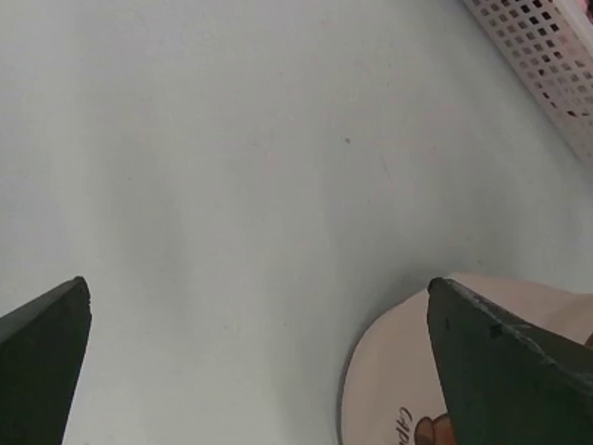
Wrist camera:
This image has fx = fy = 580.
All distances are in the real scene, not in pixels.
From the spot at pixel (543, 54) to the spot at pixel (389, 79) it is 11.5 centimetres.
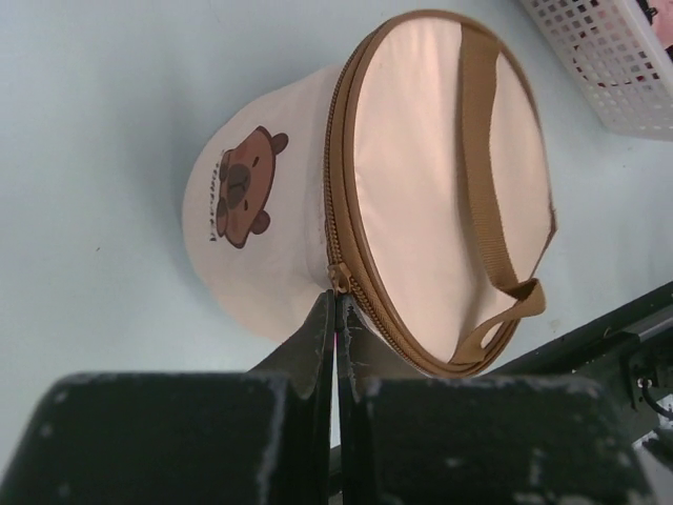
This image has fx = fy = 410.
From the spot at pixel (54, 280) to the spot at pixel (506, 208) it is 28.6 centimetres.
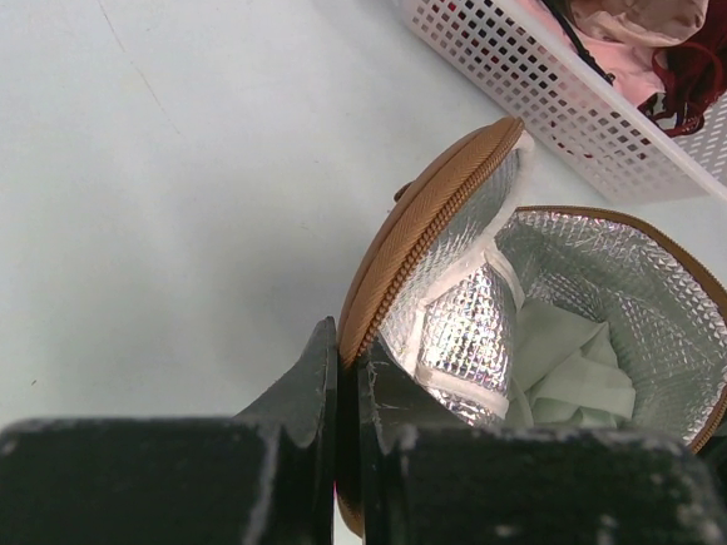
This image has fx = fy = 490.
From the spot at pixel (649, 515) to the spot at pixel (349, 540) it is 31.5 centimetres.
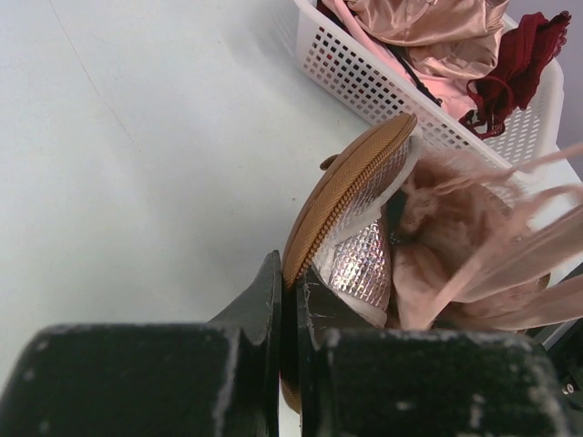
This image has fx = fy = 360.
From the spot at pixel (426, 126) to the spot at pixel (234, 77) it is 23.0 centimetres.
